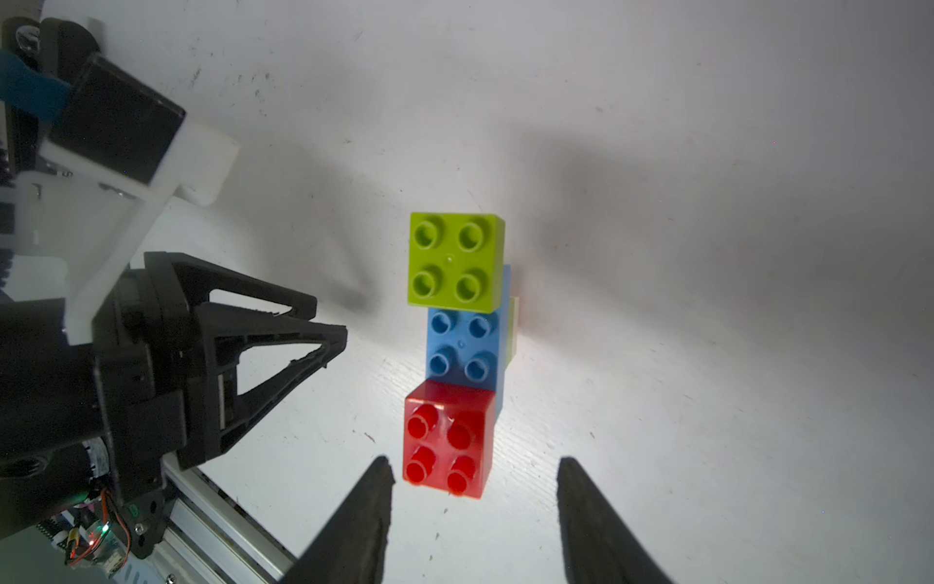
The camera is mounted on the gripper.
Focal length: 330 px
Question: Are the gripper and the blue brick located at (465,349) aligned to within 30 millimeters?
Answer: yep

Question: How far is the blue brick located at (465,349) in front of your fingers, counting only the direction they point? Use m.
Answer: 0.039 meters more.

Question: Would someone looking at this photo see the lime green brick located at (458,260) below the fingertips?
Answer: Nope.

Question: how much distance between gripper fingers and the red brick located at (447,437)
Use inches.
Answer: About 0.7 inches from the red brick located at (447,437).

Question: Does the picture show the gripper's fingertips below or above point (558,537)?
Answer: The gripper's fingertips appear above point (558,537) in the picture.

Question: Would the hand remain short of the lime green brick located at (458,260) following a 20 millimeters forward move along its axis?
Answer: yep

